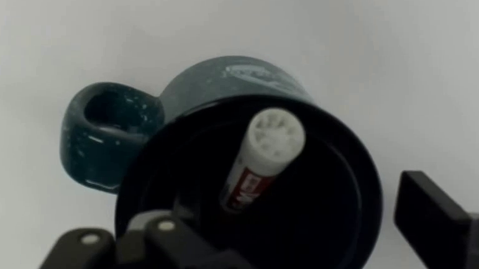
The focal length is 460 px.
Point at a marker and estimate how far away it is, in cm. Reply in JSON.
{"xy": [274, 137], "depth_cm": 14.6}
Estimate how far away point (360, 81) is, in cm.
24.8
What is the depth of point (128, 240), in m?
0.121
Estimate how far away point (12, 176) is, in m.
0.261
